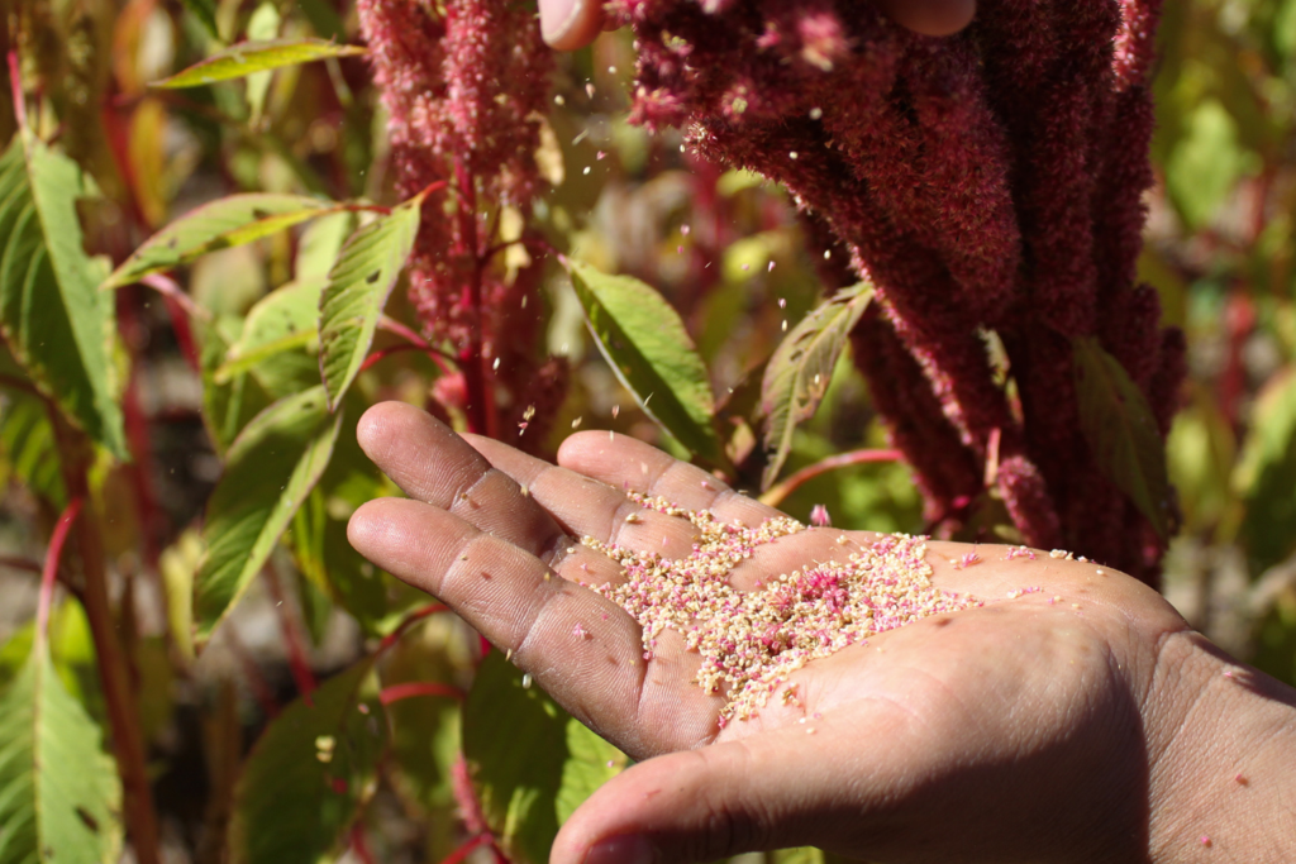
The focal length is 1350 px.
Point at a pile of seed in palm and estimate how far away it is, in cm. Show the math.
Location: (776, 604)
Edges: (594, 588), (978, 604)
Apparent size = √((978 - 594)² + (604 - 588)²) = 384 px
Real size ≈ 9.3 cm
Distance from the camera = focal length · real size / apparent size = 1350 · 9.3 / 384 = 32.7 cm
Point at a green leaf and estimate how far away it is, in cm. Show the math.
Location: (260, 499)
Edges: (198, 636), (317, 387)
Apparent size = √((317 - 198)² + (636 - 387)²) = 276 px
Real size ≈ 6.9 cm
Distance from the camera = focal length · real size / apparent size = 1350 · 6.9 / 276 = 33.8 cm
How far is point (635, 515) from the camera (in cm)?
34.6
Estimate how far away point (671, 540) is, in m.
0.34
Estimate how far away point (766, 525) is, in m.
0.35
